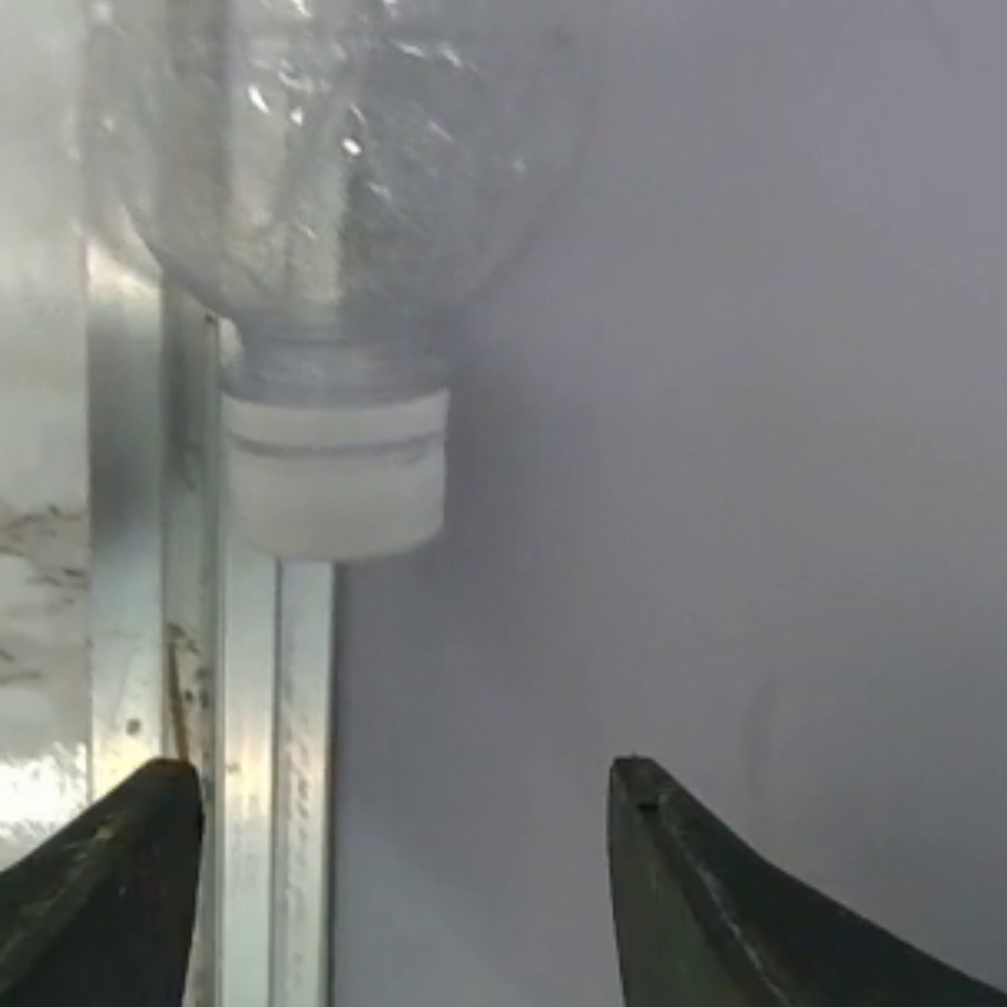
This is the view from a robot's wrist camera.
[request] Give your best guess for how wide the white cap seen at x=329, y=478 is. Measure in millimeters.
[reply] It's about 20mm across.
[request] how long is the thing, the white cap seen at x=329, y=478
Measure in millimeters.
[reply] About 30mm, I think.
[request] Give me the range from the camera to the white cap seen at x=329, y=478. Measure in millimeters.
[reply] It's 173mm away.
